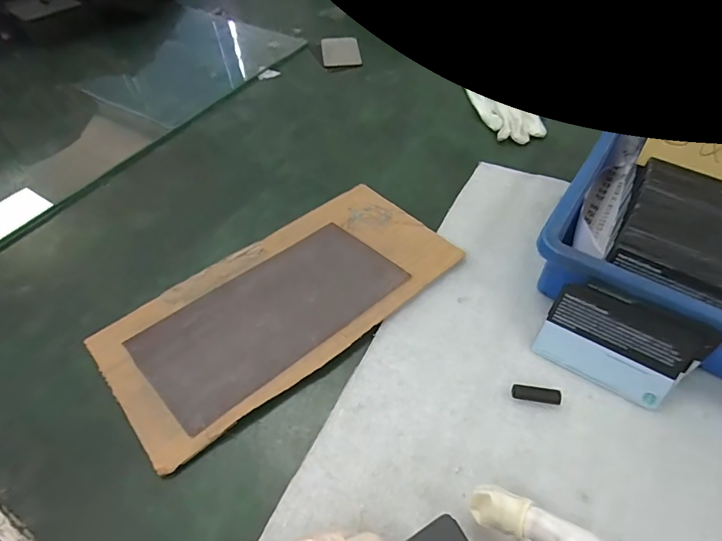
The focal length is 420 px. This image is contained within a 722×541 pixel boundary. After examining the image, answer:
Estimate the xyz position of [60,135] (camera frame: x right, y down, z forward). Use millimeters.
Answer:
(-513, -231, 722)

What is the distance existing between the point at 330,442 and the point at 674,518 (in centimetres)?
20.5

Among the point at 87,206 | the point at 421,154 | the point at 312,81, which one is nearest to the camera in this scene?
the point at 87,206

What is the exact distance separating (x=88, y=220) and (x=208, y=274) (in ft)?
0.447

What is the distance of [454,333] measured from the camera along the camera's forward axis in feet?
1.067

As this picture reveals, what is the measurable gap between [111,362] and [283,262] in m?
0.149

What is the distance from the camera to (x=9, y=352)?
31.8 centimetres

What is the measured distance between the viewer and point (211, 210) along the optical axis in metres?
0.415

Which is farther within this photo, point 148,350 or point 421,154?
point 421,154

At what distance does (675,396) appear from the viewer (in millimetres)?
287

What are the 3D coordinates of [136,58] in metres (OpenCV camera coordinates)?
(-0.411, -0.389, 0.776)

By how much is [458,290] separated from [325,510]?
190 mm

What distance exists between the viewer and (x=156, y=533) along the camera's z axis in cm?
24.6

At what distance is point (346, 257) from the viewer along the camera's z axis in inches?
14.62

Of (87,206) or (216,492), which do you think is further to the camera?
(87,206)

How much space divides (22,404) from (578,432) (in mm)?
376

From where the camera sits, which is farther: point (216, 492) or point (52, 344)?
point (52, 344)

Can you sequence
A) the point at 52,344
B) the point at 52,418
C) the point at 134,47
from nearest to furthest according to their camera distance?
1. the point at 52,418
2. the point at 52,344
3. the point at 134,47

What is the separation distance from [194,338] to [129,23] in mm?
690

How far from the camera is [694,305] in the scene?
269 millimetres

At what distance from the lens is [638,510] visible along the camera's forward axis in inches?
9.78

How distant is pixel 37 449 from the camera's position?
0.274m

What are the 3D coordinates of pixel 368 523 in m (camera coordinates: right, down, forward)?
(0.005, 0.147, 0.246)
